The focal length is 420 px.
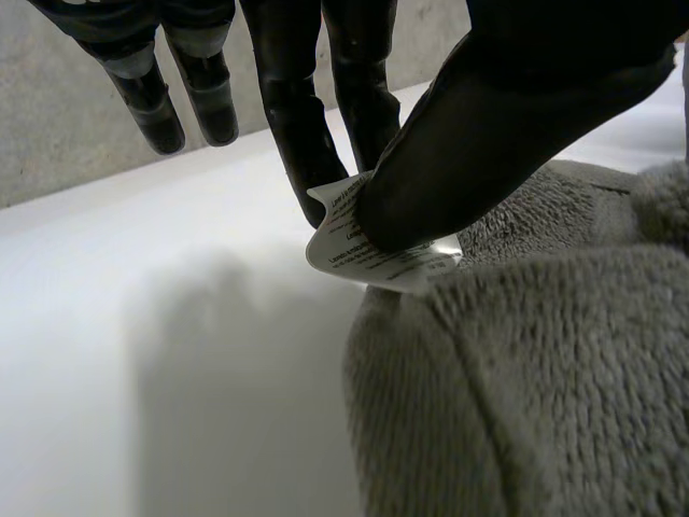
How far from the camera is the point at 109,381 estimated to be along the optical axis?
18.2cm

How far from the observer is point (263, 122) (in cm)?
60.5

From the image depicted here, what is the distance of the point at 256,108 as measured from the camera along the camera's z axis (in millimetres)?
596

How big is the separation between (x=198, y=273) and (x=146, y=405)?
0.10 m

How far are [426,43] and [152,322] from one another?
0.68 meters

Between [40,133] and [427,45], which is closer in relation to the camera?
[40,133]

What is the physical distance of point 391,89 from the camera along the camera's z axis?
0.70 metres

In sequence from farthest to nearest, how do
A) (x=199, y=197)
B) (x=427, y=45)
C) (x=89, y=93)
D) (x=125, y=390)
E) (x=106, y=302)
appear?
(x=427, y=45) → (x=89, y=93) → (x=199, y=197) → (x=106, y=302) → (x=125, y=390)

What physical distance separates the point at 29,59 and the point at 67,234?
24.4cm

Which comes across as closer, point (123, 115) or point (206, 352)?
point (206, 352)

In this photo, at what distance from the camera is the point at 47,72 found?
1.524ft

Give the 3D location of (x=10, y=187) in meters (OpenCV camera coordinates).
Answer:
(-0.384, -0.085, 0.479)

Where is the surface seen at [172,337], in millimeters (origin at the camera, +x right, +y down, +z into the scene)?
(-83, 36, 202)

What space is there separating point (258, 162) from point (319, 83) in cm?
25.6

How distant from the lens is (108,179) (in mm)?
516

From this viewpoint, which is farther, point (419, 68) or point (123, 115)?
point (419, 68)

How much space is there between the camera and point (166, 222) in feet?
1.10

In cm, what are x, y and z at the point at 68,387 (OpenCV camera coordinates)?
(-12.2, 5.5, 18.4)

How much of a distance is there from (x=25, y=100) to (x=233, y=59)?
9.59 inches

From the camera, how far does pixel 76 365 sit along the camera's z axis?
0.640 feet

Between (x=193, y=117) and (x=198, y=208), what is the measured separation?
26.5 cm

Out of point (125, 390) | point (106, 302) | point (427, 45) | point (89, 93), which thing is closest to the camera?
point (125, 390)

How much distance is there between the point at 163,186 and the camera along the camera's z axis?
0.43 m
